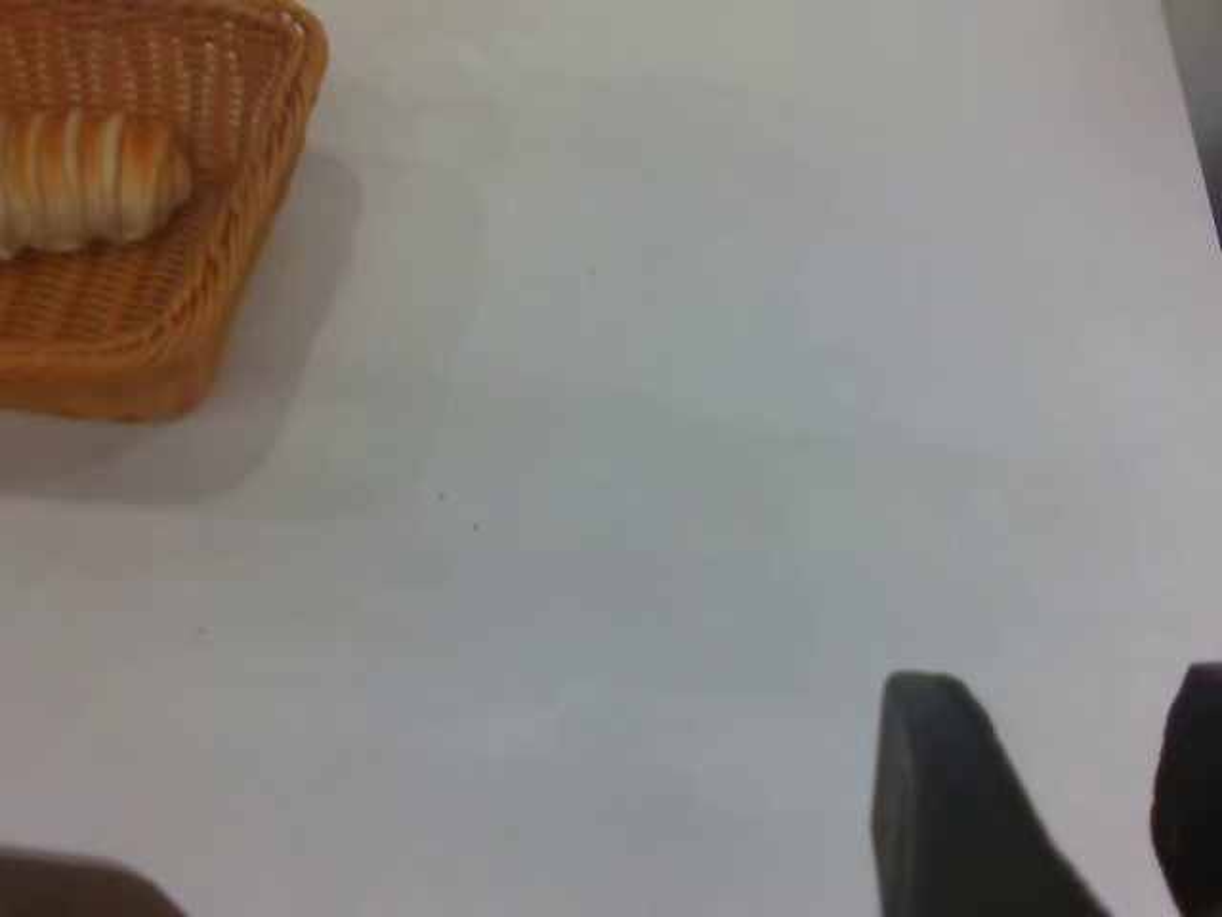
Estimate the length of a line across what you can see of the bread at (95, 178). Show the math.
True span ≈ 5.1 cm
Endpoints: (93, 116), (97, 239)
Span in pixels = √((97 − 93)² + (239 − 116)²) = 123 px
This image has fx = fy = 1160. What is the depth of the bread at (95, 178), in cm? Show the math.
Depth = focal length × true span / span in pixels = 1160 × 5.1 / 123 = 48.1 cm
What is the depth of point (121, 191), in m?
0.497
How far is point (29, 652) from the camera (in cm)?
43.0
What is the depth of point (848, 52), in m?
0.634
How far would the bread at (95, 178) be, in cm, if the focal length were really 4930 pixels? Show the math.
Depth = focal length × true span / span in pixels = 4930 × 5.1 / 123 = 204.4 cm
